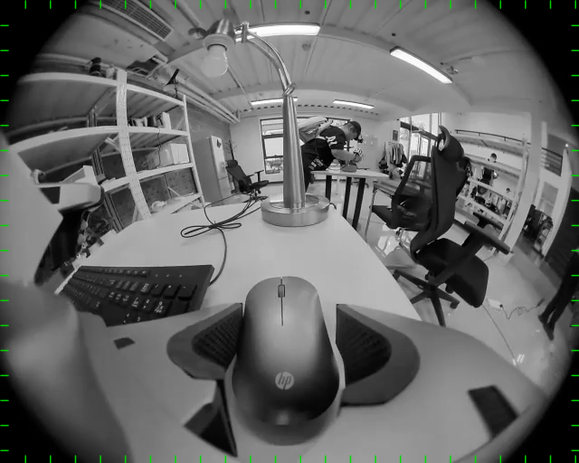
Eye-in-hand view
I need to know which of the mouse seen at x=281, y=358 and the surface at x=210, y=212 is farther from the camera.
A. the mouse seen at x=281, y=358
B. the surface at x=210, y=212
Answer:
B
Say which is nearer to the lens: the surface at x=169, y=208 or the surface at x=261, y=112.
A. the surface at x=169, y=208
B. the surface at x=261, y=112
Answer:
A
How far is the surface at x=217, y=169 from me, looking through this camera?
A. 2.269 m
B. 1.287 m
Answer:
A
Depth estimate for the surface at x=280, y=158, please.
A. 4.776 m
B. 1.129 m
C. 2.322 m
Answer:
A
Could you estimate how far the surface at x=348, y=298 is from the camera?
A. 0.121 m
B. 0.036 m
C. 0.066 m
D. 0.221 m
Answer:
A
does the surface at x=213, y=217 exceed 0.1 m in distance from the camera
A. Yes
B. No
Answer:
A
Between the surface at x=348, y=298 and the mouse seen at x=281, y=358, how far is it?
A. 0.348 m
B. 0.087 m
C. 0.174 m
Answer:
B
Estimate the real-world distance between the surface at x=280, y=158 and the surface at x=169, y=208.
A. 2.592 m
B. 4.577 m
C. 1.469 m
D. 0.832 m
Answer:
B
